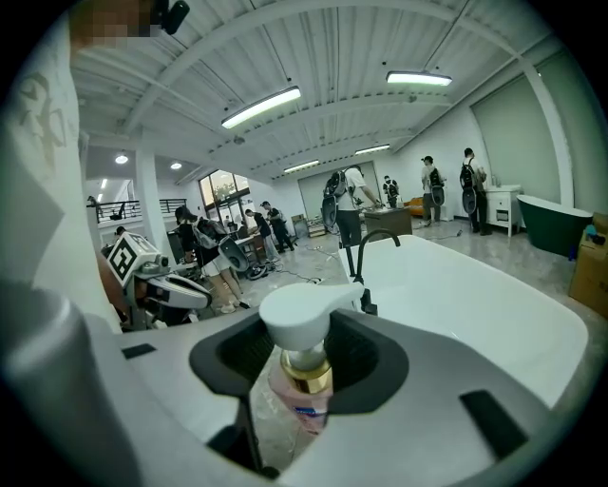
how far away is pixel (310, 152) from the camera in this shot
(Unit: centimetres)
420.6 centimetres

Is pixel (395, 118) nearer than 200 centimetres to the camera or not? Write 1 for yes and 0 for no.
0

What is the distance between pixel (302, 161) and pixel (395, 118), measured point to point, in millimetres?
3077 millimetres

